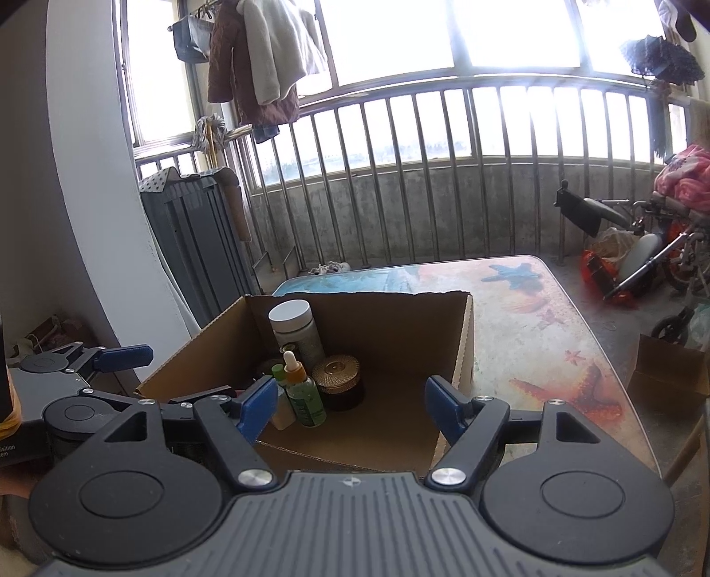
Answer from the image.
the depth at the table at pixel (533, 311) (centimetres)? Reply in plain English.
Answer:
It's roughly 45.5 cm from the lens.
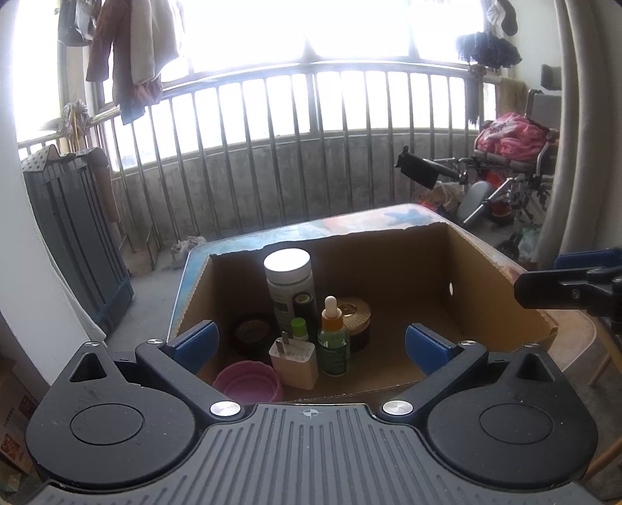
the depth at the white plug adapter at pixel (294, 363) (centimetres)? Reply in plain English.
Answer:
It's roughly 26.5 cm from the lens.
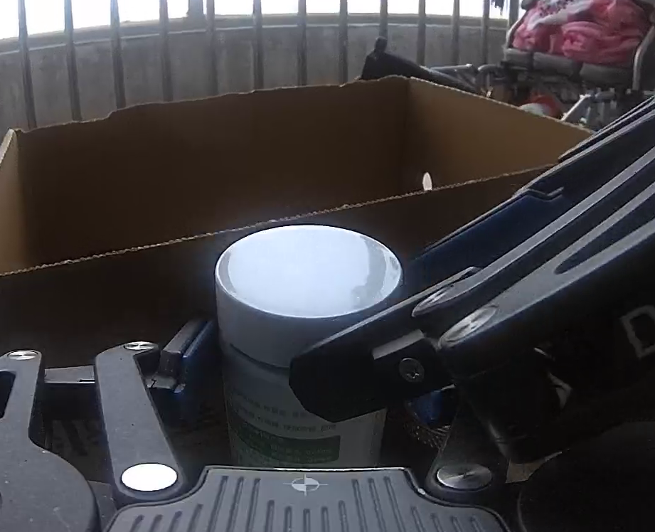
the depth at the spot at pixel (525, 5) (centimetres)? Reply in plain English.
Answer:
It's roughly 136.7 cm from the lens.
